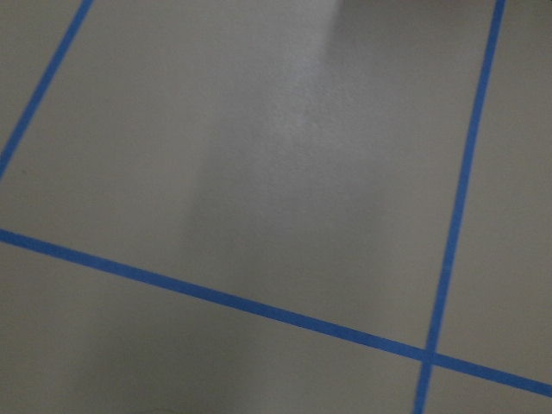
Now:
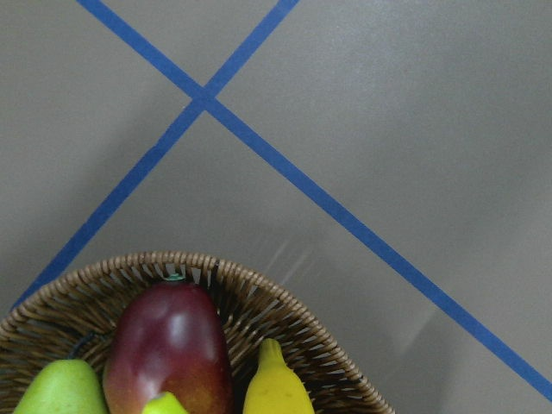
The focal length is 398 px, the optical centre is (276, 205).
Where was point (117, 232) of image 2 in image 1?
out of view
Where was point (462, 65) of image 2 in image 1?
[540, 241]
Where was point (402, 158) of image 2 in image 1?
[536, 322]
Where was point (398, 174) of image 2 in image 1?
[539, 335]
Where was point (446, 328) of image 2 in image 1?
out of view
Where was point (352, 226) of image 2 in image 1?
[529, 388]
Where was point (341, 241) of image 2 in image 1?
[527, 402]
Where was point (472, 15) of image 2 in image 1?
[529, 205]
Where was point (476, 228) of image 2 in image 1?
out of view
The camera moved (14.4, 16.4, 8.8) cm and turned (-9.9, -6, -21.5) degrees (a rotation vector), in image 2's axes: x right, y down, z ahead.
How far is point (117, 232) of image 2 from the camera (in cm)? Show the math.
Same point in image 1: out of view, so can't triangulate
Depth by eye: about 25.8 cm
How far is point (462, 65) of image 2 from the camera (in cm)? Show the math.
Same point in image 1: (540, 241)
Lens distortion: small
Corrected for the turn = (540, 241) rotated by (9.9, 6, 21.5) degrees = (575, 281)
Parallax in y = 281 - 65 = 216 px
Pixels from centre = 281 - 205 = 76 px
Depth = (focal length * move down - pixels from centre * move ahead) / parallax = (398 * 16.4 - 76 * 8.8) / 216 = (6527.2 - 668.8) / 216 = 5858.4 / 216 = 27.1 cm
